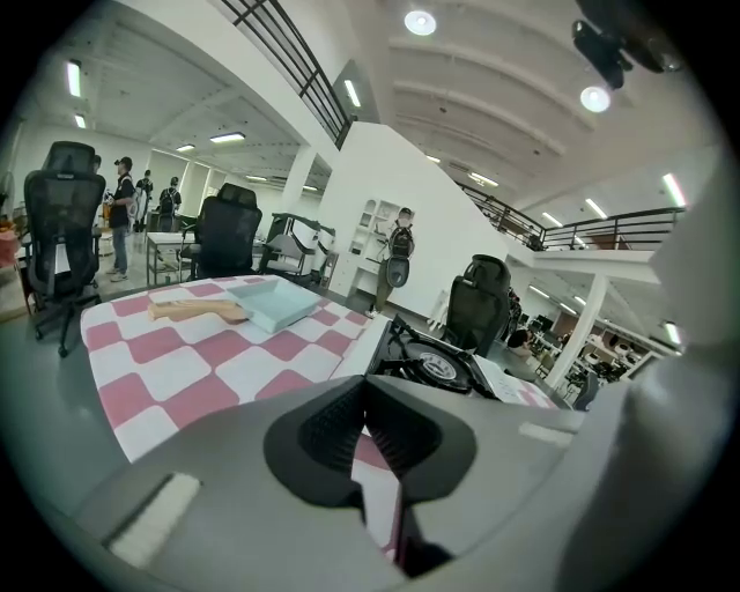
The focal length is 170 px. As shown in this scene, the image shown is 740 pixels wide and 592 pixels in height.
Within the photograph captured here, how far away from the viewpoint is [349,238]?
327.8 cm

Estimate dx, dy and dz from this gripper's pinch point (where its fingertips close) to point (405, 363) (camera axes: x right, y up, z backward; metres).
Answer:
(0.047, -0.043, -0.109)

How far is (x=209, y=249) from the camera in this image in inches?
43.05

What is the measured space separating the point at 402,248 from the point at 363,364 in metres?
2.490

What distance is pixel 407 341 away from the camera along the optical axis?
0.305 m

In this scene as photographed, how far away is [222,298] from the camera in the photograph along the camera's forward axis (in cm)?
34.8

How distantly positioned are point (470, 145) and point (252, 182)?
6.968 m

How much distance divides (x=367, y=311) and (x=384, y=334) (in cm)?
238.8

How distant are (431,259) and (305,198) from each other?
361.3 centimetres

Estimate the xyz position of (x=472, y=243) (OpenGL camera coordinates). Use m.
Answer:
(2.064, 0.924, -2.934)

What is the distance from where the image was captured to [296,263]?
228.3 cm

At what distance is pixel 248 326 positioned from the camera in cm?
30.5

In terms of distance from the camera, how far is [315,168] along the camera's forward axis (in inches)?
132.84

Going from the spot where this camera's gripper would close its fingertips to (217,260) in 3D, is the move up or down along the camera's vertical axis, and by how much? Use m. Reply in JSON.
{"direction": "up", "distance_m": 0.307}

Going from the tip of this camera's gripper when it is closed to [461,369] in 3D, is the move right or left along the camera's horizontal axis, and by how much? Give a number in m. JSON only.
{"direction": "right", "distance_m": 0.170}

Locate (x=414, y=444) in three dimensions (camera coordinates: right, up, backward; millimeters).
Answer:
(23, -70, -62)

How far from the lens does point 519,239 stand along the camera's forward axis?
3.670m

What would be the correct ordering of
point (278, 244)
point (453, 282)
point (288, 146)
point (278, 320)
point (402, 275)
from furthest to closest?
point (288, 146) → point (402, 275) → point (278, 244) → point (453, 282) → point (278, 320)

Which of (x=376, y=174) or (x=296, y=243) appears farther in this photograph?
(x=376, y=174)

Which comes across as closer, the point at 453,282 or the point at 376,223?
the point at 453,282

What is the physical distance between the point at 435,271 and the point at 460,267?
0.510m

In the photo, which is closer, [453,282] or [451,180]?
[453,282]

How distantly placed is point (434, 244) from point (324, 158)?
270.4 centimetres

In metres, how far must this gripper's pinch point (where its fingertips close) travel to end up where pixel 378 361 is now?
0.124

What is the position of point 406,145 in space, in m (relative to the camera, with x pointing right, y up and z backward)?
(0.846, 2.929, -2.801)

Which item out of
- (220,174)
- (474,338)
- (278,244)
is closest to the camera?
(474,338)

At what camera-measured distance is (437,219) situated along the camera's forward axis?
2.965 m
